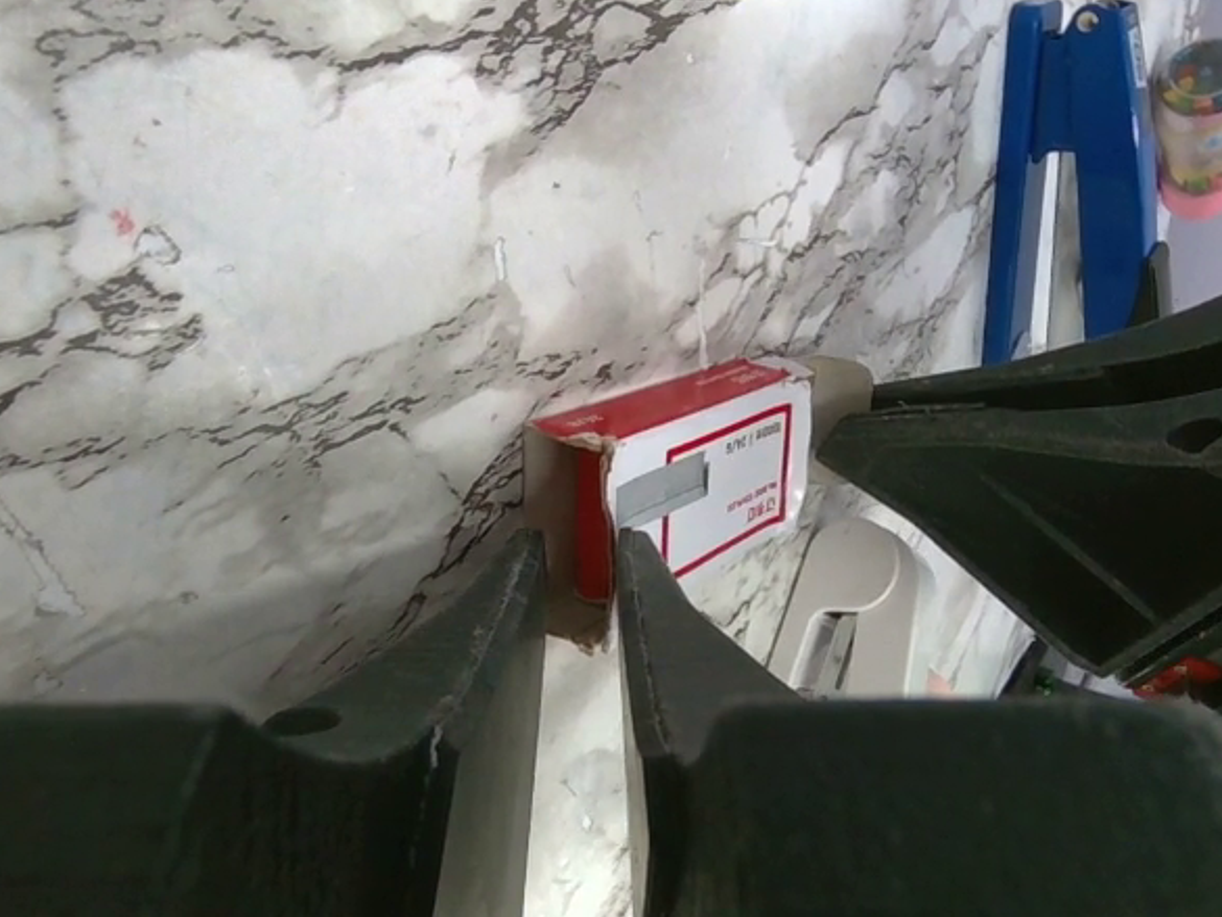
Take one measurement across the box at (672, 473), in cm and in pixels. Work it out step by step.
Actual size ~ 3.8 cm
Endpoints: (647, 386), (701, 570)
Apparent size = sqrt((701 - 647)**2 + (570 - 386)**2) = 192 px
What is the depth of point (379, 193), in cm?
12.0
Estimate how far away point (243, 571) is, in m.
0.116
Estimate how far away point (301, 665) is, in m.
0.127
